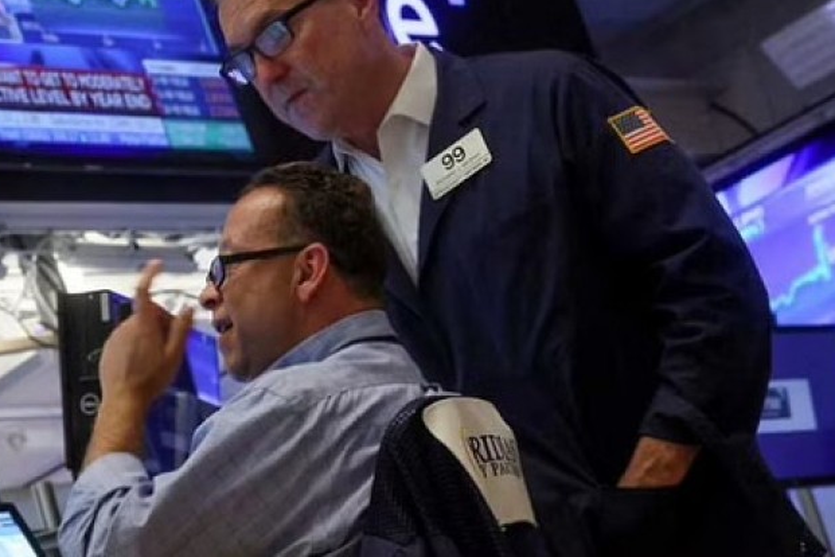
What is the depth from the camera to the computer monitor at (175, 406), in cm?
340.6
